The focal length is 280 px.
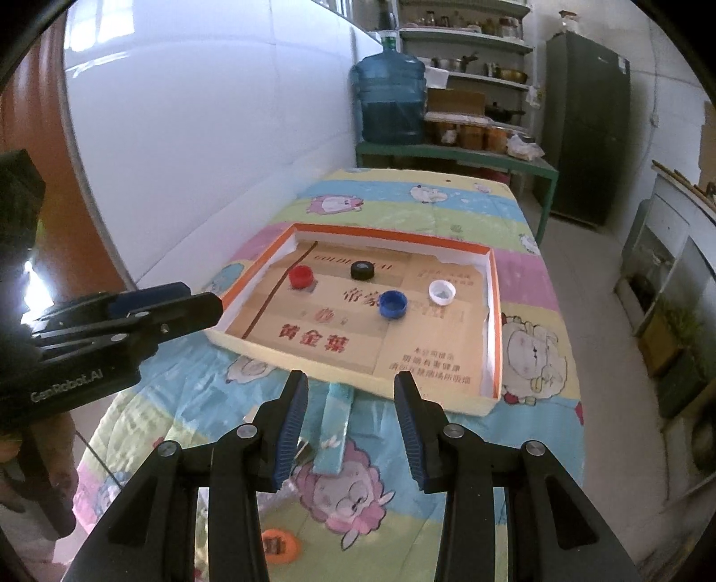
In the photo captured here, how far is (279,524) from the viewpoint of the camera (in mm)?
155

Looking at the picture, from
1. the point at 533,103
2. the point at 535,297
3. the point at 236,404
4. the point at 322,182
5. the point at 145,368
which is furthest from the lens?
the point at 533,103

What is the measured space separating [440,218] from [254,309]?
354mm

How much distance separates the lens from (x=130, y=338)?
0.263 ft

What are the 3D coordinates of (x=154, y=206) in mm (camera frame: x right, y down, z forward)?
(-255, -127, 269)

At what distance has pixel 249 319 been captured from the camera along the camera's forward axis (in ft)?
1.021

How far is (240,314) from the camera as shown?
318 millimetres

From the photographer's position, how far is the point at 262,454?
7.0 cm

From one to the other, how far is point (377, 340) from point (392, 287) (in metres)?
0.077

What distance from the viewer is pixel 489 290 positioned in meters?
0.306

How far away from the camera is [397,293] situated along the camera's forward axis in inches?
11.76

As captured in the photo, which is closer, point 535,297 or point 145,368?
point 145,368

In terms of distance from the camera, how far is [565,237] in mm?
1383

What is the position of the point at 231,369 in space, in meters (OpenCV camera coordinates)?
(-0.124, 0.064, 0.257)

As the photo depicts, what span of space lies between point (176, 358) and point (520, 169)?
3.735ft

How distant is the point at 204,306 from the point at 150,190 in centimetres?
26.1

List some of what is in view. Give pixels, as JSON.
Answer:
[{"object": "orange disc", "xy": [273, 544]}]
